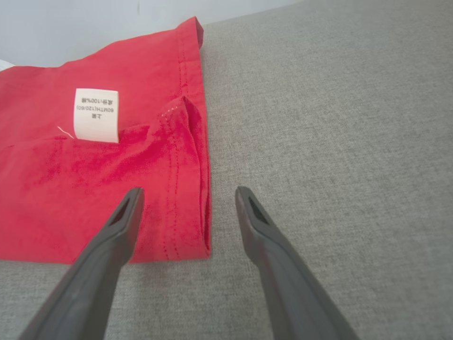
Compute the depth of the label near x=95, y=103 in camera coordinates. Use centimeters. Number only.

13.0

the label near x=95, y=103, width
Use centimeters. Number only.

2.4

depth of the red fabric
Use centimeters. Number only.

14.5

